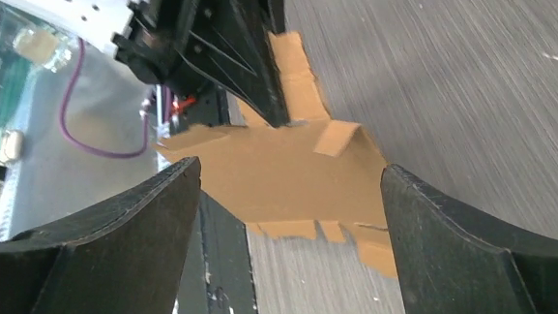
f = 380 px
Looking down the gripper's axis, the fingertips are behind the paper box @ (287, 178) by 0.07 m.
